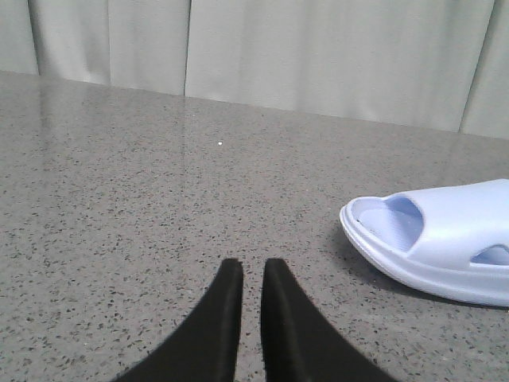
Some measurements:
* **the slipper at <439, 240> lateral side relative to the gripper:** Right
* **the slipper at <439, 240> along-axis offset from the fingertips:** 0.110 meters
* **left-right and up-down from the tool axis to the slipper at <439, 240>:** Right by 0.113 meters and down by 0.049 meters
